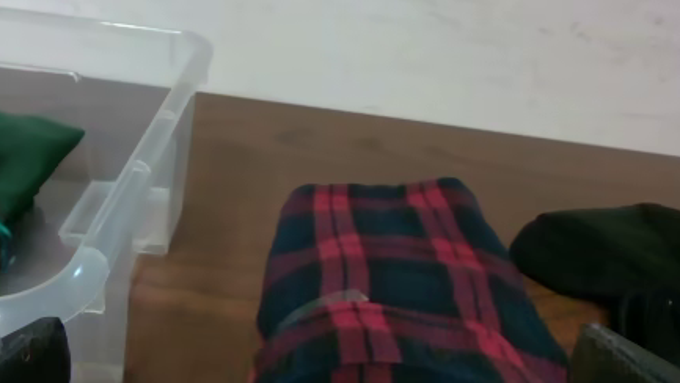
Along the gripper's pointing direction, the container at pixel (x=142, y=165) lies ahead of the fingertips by 109mm.
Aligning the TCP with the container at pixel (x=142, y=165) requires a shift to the left.
